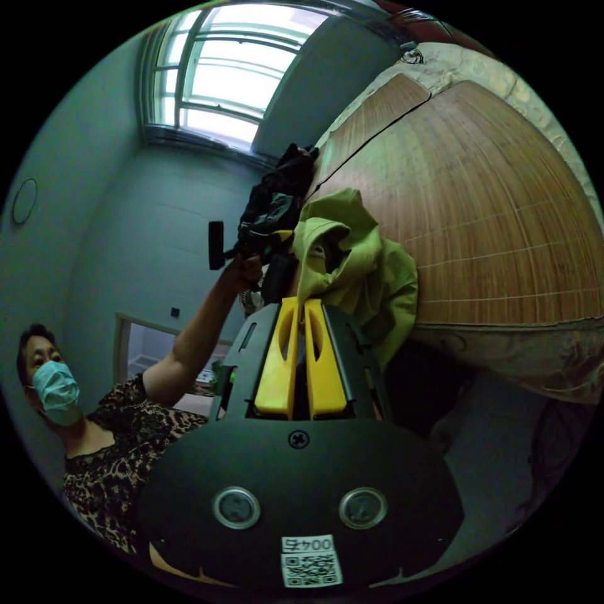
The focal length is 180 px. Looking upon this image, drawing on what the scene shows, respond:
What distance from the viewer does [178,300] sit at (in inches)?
71.81

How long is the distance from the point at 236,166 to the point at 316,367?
10.230 ft

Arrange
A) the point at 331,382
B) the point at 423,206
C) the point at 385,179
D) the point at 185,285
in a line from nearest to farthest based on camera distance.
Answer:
the point at 331,382 < the point at 423,206 < the point at 385,179 < the point at 185,285

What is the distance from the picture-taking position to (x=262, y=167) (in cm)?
215.1

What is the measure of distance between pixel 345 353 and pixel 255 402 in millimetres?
44

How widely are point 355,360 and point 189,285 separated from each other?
2.298 meters

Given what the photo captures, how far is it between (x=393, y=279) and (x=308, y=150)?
4.794 ft

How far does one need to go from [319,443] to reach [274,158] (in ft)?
10.096

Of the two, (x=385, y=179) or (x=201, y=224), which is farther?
(x=201, y=224)

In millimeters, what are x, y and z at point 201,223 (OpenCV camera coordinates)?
(-1316, -1102, 1911)

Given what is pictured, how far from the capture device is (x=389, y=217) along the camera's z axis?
1.173ft

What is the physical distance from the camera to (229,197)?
2.063 metres

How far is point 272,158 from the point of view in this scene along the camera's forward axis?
81.07 inches

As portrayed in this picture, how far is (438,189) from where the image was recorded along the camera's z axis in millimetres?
241

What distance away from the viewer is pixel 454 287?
0.204 metres

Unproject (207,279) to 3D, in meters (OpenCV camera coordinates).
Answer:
(-1.165, -0.351, 1.975)

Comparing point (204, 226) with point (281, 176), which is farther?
point (204, 226)

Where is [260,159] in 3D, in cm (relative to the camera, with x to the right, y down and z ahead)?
(-61.5, -219.2, 201.4)

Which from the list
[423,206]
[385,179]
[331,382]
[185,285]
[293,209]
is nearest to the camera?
[331,382]

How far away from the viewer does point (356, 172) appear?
52.5cm

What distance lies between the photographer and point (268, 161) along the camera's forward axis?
6.764 ft

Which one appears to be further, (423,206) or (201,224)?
(201,224)

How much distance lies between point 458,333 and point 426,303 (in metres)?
0.072
